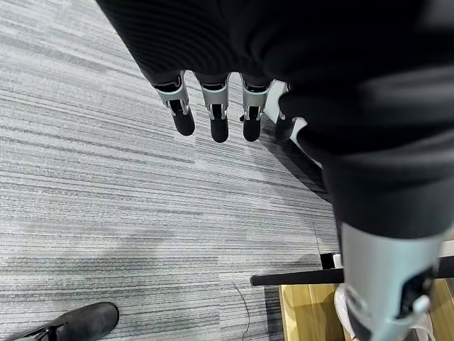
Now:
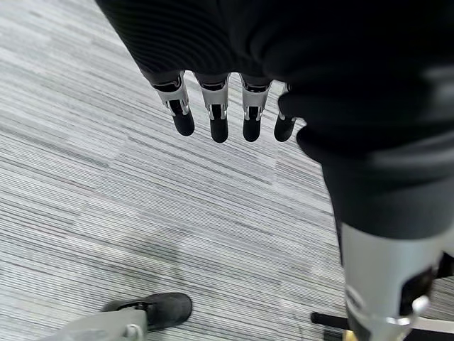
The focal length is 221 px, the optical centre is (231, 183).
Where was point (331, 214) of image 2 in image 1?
[258, 179]
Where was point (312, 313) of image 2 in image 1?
[251, 277]
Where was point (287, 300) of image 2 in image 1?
[226, 272]
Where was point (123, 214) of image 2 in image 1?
[2, 233]
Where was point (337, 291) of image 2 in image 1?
[272, 250]
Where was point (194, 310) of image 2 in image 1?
[122, 314]
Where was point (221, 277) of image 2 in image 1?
[149, 271]
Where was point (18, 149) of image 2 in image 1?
out of view
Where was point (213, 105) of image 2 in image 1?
on the gripper
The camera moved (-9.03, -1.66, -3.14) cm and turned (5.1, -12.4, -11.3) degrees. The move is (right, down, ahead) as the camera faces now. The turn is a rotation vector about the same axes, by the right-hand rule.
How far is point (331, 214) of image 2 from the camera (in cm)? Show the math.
In image 1: (258, 179)
Lens distortion: small
Without the rotation = (258, 179) rotated by (-5.1, 12.4, 11.3) degrees = (307, 210)
Parallax in x = 307 − 331 = -24 px
Pixels from centre = 307 − 231 = 76 px
Depth = (focal length × move right − pixels from centre × move ahead) / parallax = (221 × (-9.03) − 76 × (-3.14)) / (-24) = (-1995.63 − (-238.64)) / (-24) = -1756.99 / (-24) = 73.2 cm
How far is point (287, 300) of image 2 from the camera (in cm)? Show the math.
In image 1: (226, 272)
Lens distortion: small
Without the rotation = (226, 272) rotated by (-5.1, 12.4, 11.3) degrees = (254, 299)
Parallax in x = 254 − 287 = -33 px
Pixels from centre = 254 − 231 = 23 px
Depth = (focal length × move right − pixels from centre × move ahead) / parallax = (221 × (-9.03) − 23 × (-3.14)) / (-33) = (-1995.63 − (-72.22)) / (-33) = -1923.41 / (-33) = 58.3 cm
